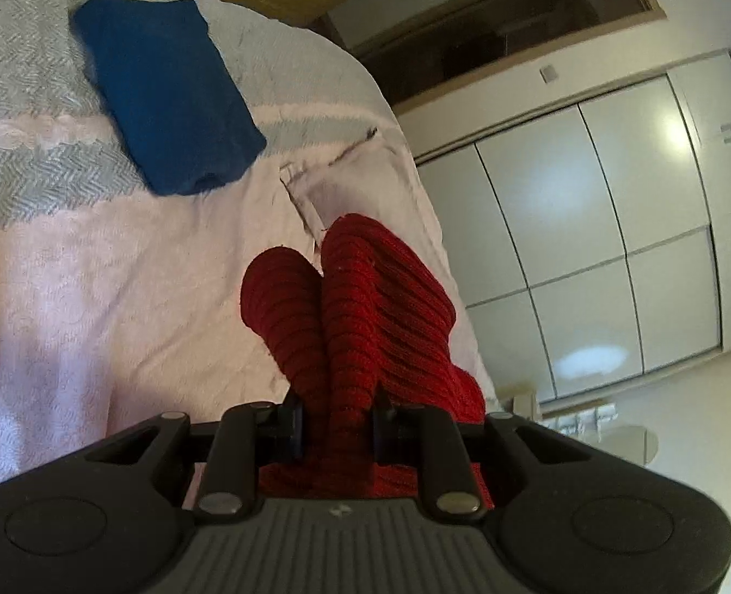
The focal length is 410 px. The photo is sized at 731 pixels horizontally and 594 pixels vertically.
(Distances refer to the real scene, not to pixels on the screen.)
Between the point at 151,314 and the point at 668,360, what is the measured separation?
9.263 ft

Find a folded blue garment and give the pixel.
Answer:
(168, 99)

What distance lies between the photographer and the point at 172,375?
1.208 feet

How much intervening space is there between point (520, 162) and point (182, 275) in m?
1.954

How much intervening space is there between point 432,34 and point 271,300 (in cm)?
321.0

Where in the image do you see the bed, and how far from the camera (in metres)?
(48, 290), 0.262 metres

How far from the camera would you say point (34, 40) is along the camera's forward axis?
0.824 ft

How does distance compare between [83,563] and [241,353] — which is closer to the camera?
[83,563]

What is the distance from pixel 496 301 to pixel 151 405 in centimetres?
219.2

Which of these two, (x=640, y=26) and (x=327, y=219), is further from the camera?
(x=640, y=26)

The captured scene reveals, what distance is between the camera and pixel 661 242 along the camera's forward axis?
1853 mm

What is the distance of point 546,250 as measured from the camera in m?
2.102

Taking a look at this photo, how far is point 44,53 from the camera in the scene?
10.29 inches

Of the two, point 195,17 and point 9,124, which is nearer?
point 9,124

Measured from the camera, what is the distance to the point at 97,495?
54mm

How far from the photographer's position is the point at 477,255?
2229 millimetres

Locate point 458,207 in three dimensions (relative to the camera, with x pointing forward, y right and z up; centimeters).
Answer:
(215.1, 50.5, 47.9)

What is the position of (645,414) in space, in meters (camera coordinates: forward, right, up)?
(1.962, 1.675, -0.695)

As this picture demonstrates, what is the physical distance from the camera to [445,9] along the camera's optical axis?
2409 mm
